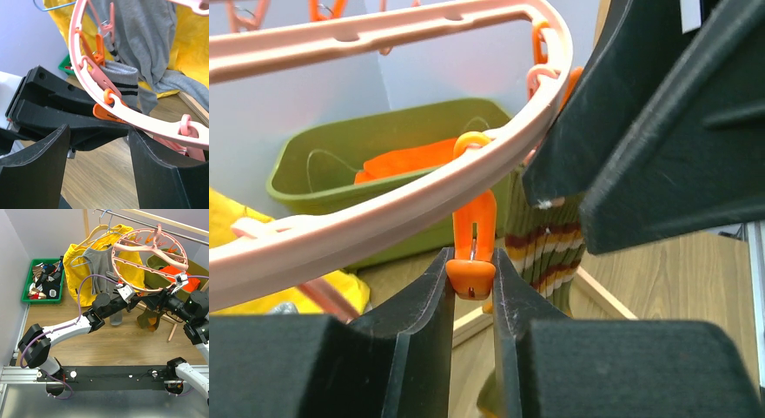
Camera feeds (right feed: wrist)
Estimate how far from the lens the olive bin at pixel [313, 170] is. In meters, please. 0.626 meters
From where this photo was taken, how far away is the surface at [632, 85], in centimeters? 12.6 centimeters
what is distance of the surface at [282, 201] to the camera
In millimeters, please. 438 millimeters
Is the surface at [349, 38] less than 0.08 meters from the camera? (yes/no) No
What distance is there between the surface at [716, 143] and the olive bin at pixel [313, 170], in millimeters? 670 millimeters
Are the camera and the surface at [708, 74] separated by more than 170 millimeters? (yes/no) No
